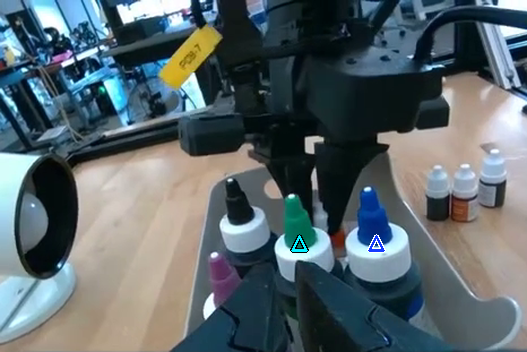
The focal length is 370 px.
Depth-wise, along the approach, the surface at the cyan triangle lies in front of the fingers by 6 cm.
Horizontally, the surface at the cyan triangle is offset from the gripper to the right.
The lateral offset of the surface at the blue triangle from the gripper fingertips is 5 cm right.
